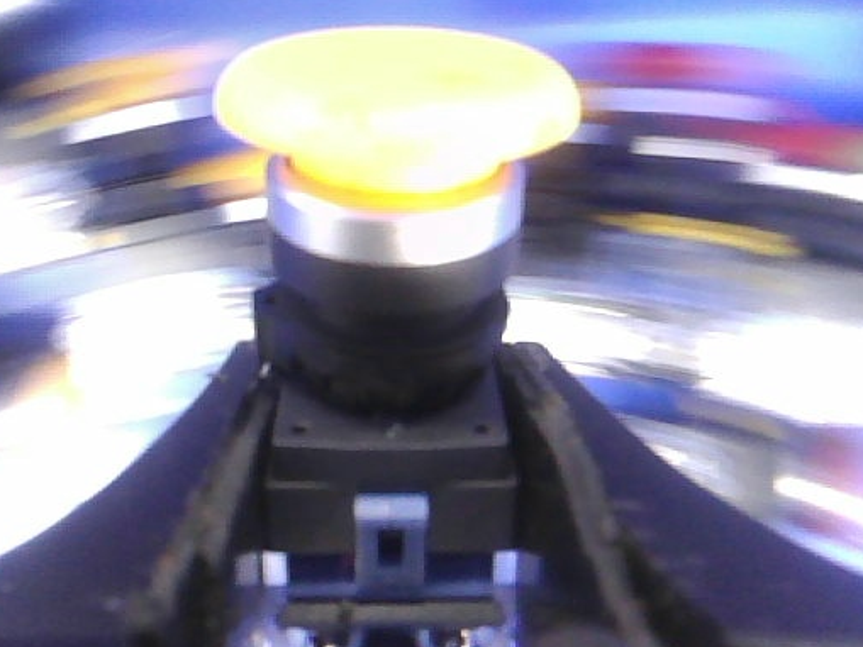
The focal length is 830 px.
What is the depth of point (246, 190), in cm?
22.5
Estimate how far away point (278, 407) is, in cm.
10.3
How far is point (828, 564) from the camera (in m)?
0.065
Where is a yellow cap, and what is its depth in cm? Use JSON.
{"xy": [377, 110], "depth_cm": 8.9}
